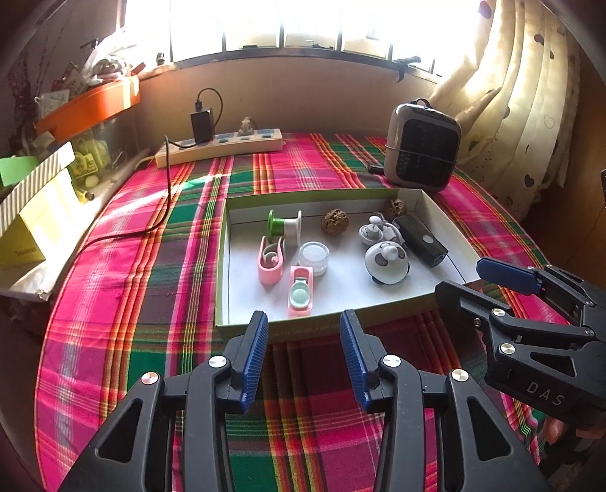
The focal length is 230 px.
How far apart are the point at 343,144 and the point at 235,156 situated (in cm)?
23.4

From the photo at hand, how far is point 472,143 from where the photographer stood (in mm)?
493

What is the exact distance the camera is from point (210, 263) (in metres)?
0.215

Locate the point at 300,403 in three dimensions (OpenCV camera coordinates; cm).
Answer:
(-0.2, 9.9, 13.6)

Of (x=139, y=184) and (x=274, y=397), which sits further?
(x=139, y=184)

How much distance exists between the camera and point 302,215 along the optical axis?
26.3 cm

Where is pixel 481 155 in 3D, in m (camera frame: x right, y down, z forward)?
(0.598, -0.341, 0.557)

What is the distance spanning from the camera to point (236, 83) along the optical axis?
432 millimetres

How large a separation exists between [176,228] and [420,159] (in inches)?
13.61

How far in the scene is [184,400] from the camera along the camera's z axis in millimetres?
62

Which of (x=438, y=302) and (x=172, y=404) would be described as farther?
(x=438, y=302)

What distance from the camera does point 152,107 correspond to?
413 millimetres

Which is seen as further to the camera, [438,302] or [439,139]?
[439,139]

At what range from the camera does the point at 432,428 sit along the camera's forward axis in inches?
4.57

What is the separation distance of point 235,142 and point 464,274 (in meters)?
0.418

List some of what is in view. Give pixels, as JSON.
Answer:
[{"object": "box", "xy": [224, 265]}]

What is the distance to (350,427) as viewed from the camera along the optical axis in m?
0.124

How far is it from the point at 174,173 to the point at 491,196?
0.641m
